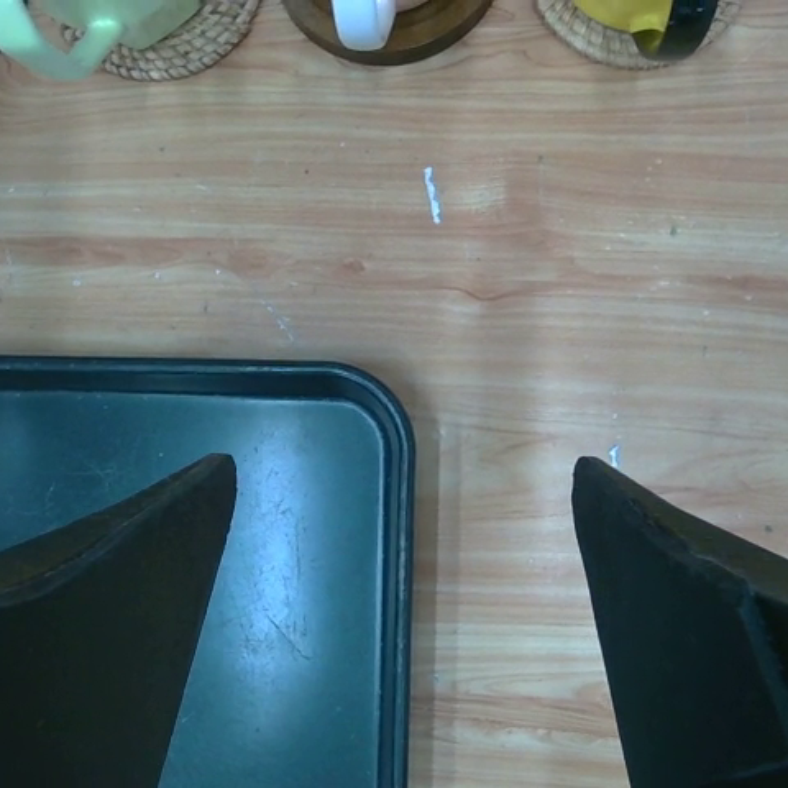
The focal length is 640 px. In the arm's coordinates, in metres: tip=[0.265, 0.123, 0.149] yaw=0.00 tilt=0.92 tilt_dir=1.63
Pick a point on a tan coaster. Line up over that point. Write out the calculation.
Tan coaster: at (220, 25)
Going straight down, the gripper lands at: (436, 451)
Offset right in the image ≈ -0.100 m
Offset up in the image ≈ 0.194 m
Image right, in the arm's axes = (cos(yaw), sin(yaw)) = (cos(0.00), sin(0.00)) = (1.000, 0.000)
Image up, in the arm's axes = (-sin(yaw), cos(yaw)) = (0.000, 1.000)
Move = offset right × image right + offset up × image up = -0.100 × (1.000, 0.000) + 0.194 × (0.000, 1.000) = (-0.100, 0.194) m
Target = tip + move = (0.265, 0.123) + (-0.100, 0.194) = (0.165, 0.317) m
Distance to move = √((-0.100)² + 0.194²) = 0.218 m
Lined up to begin with (within 0.02 m)? 0.218 ≥ 0.02, so no
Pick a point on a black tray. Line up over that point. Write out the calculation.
Black tray: at (23, 444)
Going straight down, the gripper lands at: (436, 451)
Offset right in the image ≈ -0.194 m
Offset up in the image ≈ 0.001 m
Image right, in the arm's axes = (cos(yaw), sin(yaw)) = (cos(0.00), sin(0.00)) = (1.000, 0.000)
Image up, in the arm's axes = (-sin(yaw), cos(yaw)) = (0.000, 1.000)
Move = offset right × image right + offset up × image up = -0.194 × (1.000, 0.000) + 0.001 × (0.000, 1.000) = (-0.194, 0.001) m
Target = tip + move = (0.265, 0.123) + (-0.194, 0.001) = (0.071, 0.124) m
Distance to move = √((-0.194)² + 0.001²) = 0.194 m
Lined up to begin with (within 0.02 m)? 0.194 ≥ 0.02, so no
